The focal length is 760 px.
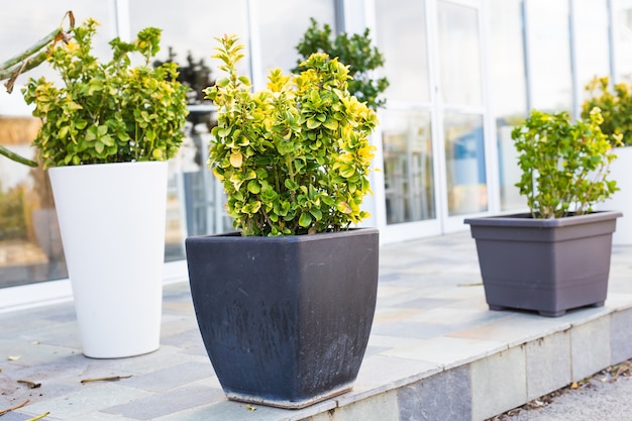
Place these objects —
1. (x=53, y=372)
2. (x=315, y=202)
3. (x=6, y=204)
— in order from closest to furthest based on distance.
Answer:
(x=315, y=202) < (x=53, y=372) < (x=6, y=204)

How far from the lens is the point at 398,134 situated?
6113 mm

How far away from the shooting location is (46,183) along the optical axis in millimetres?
3934

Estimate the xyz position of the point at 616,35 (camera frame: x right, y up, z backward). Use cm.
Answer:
(355, 207, -902)

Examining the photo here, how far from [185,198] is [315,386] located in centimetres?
301

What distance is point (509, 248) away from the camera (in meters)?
2.82

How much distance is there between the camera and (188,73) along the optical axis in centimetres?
465

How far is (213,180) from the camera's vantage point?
4797mm

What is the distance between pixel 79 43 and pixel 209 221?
92.7 inches

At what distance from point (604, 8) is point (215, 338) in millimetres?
8391

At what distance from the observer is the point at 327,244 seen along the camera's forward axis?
1749 millimetres

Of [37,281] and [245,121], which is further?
[37,281]

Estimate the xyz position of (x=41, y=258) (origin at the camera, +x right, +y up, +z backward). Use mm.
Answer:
(-1405, -248, -3904)

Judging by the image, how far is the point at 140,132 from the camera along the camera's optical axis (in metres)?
2.58

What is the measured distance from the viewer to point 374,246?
188 centimetres

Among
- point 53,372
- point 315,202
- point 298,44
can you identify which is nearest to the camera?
point 315,202

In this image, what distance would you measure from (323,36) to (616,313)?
8.63 feet

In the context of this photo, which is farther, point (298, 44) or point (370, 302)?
point (298, 44)

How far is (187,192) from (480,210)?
3239 mm

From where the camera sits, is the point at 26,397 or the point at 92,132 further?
the point at 92,132

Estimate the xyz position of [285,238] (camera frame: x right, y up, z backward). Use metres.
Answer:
(-0.07, -0.06, -1.71)

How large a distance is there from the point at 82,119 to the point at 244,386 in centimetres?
115

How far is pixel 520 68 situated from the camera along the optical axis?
7566mm
